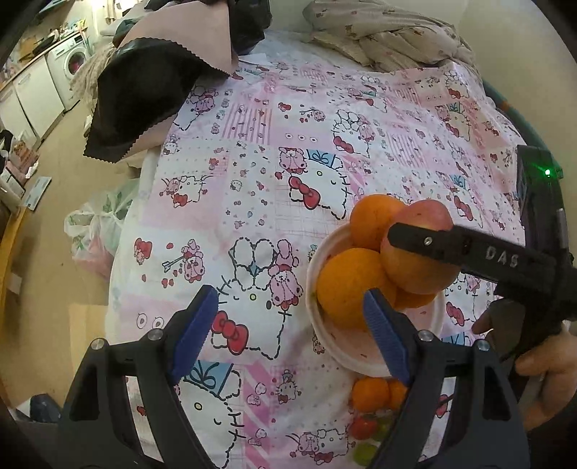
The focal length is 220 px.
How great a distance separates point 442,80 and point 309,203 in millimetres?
713

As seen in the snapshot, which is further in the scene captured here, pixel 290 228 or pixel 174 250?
pixel 290 228

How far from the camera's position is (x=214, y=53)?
11.49 inches

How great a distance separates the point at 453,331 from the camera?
23.8 centimetres

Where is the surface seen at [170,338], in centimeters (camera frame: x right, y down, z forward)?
(-4.7, 4.2, 7.1)

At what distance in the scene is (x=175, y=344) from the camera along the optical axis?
2.71 inches

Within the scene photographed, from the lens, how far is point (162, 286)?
0.22 meters

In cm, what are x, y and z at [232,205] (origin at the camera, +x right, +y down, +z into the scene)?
(-7.4, -3.3, 27.9)

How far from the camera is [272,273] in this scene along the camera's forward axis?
24.9 centimetres

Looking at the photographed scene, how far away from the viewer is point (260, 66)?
0.51 metres

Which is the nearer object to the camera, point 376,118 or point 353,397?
point 353,397

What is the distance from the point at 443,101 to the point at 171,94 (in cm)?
77.1

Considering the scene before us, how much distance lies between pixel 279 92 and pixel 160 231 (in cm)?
37.2

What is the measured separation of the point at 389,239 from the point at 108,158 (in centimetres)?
48.2

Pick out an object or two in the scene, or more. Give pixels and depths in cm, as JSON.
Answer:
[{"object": "pink cartoon-print cloth", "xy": [252, 162], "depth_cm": 31.7}]

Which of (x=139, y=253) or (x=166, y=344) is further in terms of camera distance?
(x=139, y=253)

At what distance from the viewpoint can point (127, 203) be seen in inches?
19.51

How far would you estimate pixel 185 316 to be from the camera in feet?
0.28
